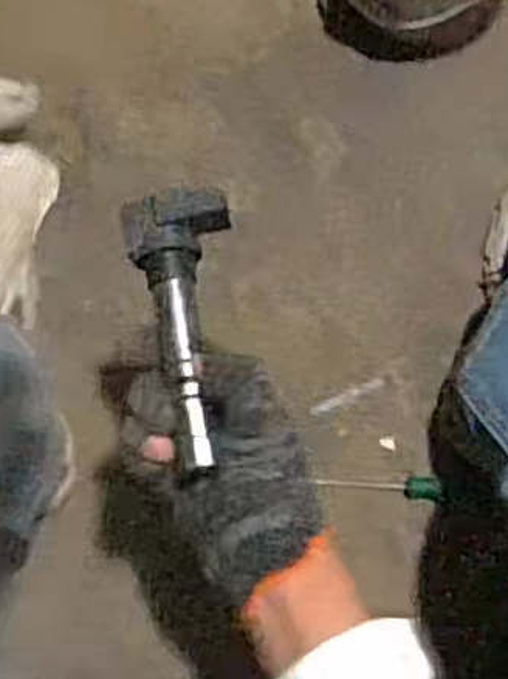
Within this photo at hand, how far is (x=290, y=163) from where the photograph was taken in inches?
30.00

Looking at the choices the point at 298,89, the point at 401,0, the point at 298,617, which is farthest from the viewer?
the point at 298,89

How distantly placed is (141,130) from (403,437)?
1.110 ft

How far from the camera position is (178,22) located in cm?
79.1

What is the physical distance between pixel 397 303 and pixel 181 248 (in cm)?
33.0

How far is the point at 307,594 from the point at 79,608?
344mm

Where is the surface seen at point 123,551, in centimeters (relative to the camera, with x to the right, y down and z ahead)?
(-10.2, 16.5, 73.9)

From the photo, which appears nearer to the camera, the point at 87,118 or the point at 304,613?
the point at 304,613

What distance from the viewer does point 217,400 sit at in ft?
1.432

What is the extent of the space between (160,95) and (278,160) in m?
0.119

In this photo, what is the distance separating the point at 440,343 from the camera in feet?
2.469

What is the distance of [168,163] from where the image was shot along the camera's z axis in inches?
30.45

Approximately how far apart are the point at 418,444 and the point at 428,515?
5.6 centimetres

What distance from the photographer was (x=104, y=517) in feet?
2.400

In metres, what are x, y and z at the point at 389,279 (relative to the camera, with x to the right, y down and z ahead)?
(0.112, -0.049, 0.753)

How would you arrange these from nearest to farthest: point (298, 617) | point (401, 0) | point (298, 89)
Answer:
point (298, 617) < point (401, 0) < point (298, 89)

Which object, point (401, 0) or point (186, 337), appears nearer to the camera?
point (186, 337)

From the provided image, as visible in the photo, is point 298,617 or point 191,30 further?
point 191,30

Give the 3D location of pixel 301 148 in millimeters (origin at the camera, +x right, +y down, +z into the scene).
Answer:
(40, -160, 761)

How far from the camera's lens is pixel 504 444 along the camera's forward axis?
22.92 inches

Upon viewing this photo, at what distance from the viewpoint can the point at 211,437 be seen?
1.436ft

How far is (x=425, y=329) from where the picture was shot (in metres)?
0.753

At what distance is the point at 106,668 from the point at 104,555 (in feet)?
0.269
